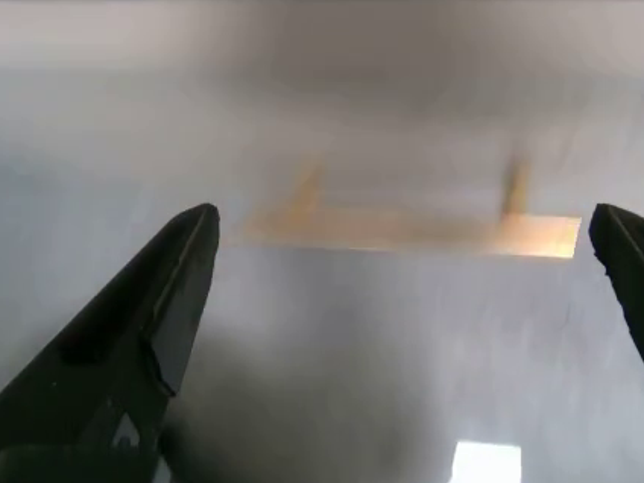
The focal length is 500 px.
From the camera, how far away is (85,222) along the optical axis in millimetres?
724

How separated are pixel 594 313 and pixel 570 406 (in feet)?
0.389

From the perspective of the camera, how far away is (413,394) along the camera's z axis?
24.34 inches

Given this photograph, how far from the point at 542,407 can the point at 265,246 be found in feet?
1.327

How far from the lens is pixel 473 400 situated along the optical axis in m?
0.608

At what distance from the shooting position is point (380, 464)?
2.071 feet

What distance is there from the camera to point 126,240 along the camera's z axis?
0.706 m

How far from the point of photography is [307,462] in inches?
25.64

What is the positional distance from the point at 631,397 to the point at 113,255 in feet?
2.275

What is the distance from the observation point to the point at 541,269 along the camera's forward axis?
23.09 inches

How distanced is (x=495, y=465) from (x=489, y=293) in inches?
8.40

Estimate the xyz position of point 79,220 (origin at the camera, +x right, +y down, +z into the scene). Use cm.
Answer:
(-33.5, -2.9, 72.7)

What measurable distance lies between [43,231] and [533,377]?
0.693 meters

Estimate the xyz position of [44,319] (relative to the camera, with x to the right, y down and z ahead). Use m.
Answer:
(-0.381, 0.108, 0.730)

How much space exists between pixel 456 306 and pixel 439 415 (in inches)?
5.42

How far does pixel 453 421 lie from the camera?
607mm

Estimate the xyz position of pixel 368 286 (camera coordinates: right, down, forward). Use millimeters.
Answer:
(60, 57, 632)

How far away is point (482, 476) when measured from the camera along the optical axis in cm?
60.3
